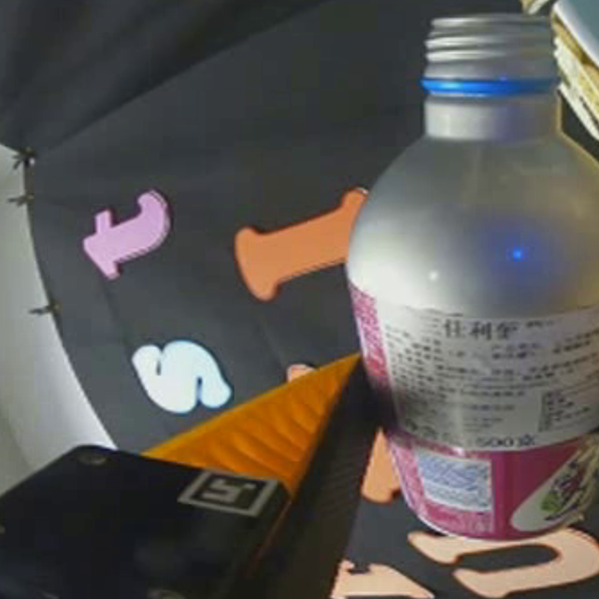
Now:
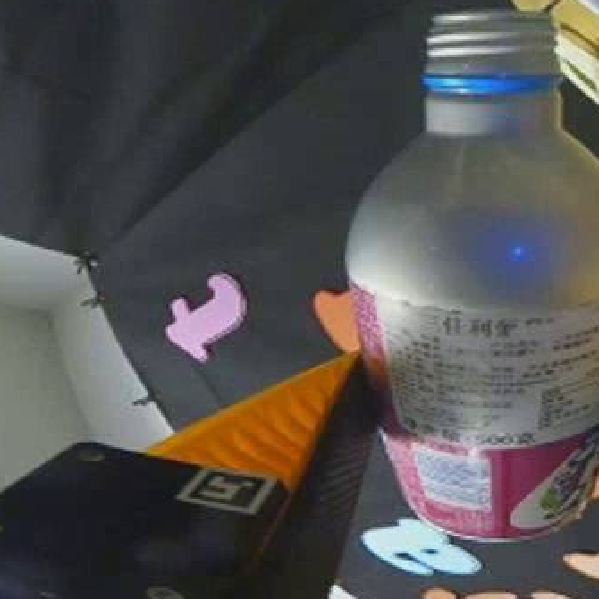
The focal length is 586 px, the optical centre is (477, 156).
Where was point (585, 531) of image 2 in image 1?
hidden
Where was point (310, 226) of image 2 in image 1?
[254, 160]
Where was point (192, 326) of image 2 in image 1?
[110, 241]
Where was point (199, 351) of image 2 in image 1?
[110, 267]
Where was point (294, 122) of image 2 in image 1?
[265, 59]
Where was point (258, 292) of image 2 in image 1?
[184, 217]
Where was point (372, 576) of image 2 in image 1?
hidden
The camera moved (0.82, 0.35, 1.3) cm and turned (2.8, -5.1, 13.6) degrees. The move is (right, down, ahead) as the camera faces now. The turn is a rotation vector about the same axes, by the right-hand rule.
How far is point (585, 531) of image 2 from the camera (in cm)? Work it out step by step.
Match in image 1: hidden, so can't triangulate
Depth ≈ 76.5 cm
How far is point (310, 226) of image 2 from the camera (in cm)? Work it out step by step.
Match in image 1: (254, 160)
Lens distortion: too large to triangulate
Depth ≈ 106.4 cm
